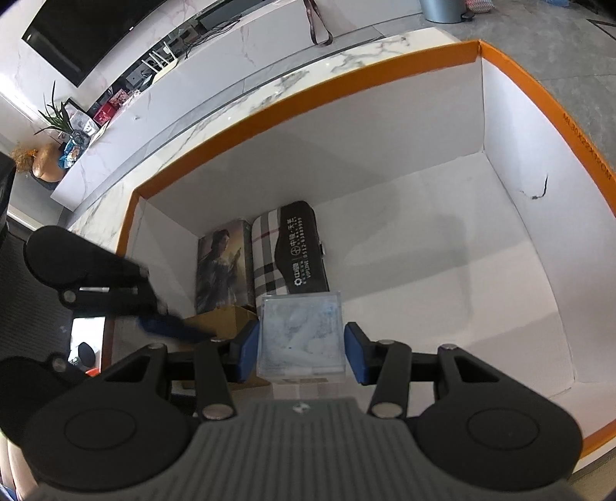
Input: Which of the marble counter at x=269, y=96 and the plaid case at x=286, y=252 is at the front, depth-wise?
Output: the plaid case
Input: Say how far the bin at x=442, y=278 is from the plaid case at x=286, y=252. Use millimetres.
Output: about 124 mm
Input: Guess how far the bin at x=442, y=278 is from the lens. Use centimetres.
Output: about 19.4 cm
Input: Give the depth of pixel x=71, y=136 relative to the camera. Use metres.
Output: about 1.507 m
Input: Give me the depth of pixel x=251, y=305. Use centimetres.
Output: about 23.1 cm
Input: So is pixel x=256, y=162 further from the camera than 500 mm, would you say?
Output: nope
